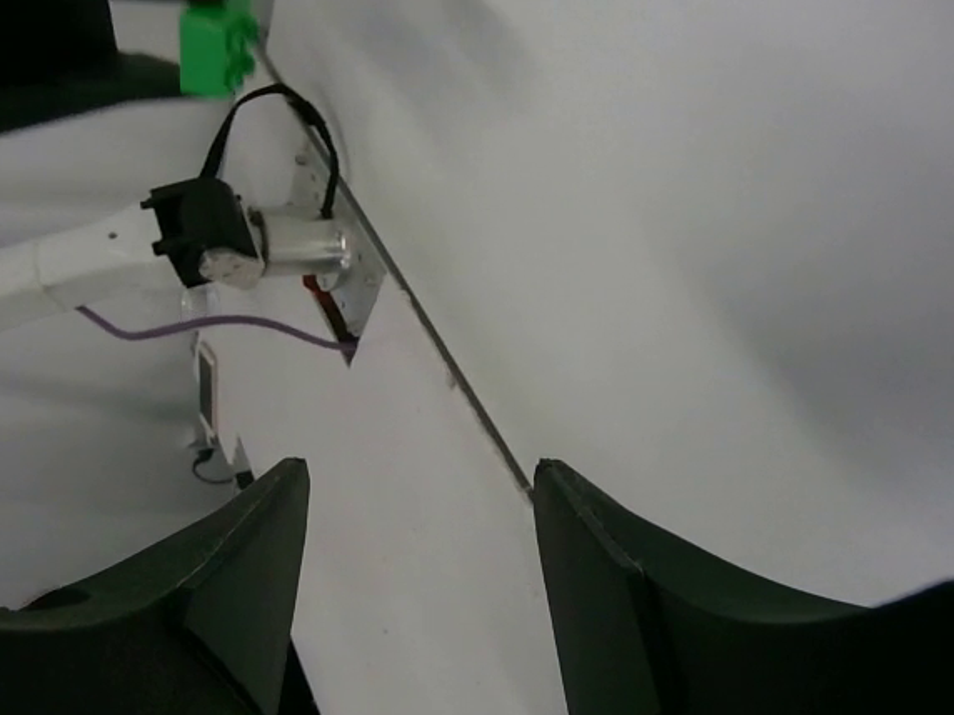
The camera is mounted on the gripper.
If I wanted my jaws lined up with the green lego seen at column 217, row 35, how far would I slide sideways?
[A] right 8.3 centimeters
[B] left 8.3 centimeters
Answer: [B]
The green lego seen at column 217, row 35 is how far from the camera?
[A] 18.2 centimeters
[B] 26.5 centimeters
Answer: [B]
